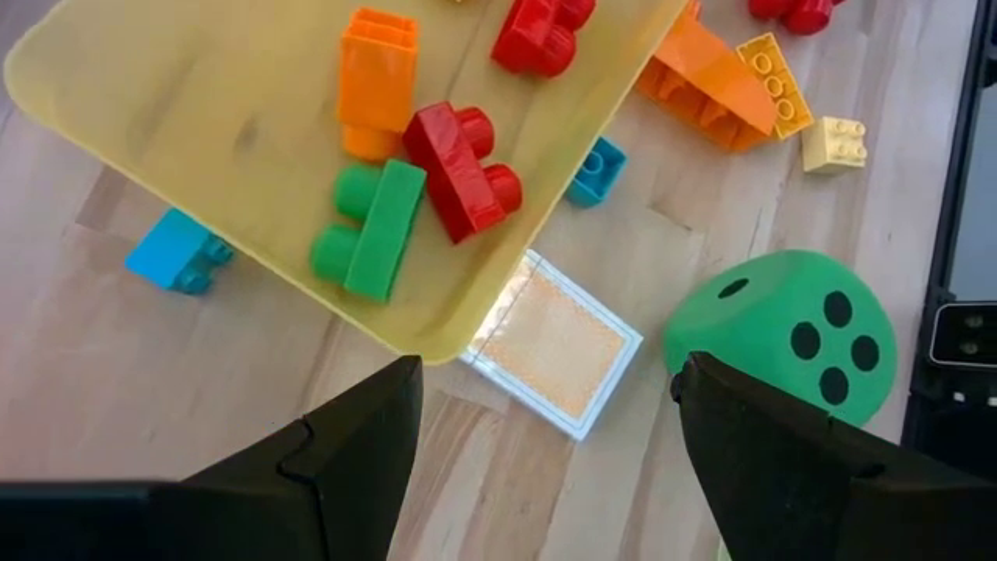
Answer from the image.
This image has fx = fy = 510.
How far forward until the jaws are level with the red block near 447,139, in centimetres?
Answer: about 15.1 centimetres
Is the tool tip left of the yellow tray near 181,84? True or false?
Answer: false
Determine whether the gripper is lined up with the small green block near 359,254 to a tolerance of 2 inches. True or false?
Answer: false
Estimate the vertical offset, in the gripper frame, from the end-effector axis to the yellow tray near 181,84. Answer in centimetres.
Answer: up: 6.4 centimetres
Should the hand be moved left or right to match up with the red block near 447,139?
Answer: left
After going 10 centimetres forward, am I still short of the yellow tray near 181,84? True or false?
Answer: true
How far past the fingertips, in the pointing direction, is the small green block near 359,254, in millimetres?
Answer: about 120 millimetres
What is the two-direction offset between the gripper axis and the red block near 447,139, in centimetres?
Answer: left: 3.7 centimetres and up: 3.9 centimetres
